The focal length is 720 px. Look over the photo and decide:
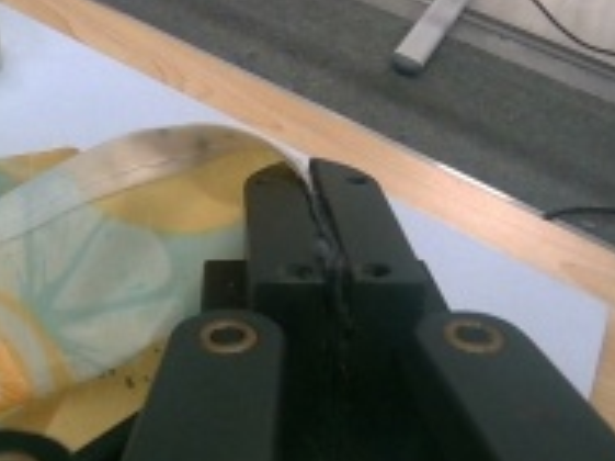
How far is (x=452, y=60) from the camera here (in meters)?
1.60

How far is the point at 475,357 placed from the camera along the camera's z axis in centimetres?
7.2

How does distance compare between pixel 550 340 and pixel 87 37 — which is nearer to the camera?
pixel 550 340

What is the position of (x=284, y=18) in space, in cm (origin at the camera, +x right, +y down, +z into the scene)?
(-5.4, -48.1, 159.0)

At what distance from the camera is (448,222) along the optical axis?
46.2cm

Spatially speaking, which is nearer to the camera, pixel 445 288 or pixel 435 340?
pixel 435 340

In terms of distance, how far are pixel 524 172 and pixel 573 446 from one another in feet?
4.71

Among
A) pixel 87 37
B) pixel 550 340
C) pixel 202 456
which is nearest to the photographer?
pixel 202 456

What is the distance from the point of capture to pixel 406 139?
142.5 centimetres

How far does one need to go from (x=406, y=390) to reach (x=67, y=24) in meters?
0.50

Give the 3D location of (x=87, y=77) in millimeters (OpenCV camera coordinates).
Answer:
(-145, -100, 452)

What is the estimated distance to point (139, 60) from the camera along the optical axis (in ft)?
1.64

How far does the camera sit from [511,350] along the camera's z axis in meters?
0.07

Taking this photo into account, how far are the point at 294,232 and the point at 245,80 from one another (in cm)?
42.9

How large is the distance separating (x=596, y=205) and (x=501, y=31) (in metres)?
0.52

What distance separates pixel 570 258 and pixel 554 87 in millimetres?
1259

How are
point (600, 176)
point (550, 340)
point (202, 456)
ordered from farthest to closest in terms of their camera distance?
point (600, 176) → point (550, 340) → point (202, 456)

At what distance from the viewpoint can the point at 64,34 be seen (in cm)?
50.3

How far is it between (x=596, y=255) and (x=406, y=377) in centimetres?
43.0

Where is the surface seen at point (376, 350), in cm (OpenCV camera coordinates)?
(0.8, 1.3, 8.3)

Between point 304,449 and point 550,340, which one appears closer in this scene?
point 304,449

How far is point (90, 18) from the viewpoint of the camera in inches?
20.40

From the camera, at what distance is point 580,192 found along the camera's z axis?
1.43m
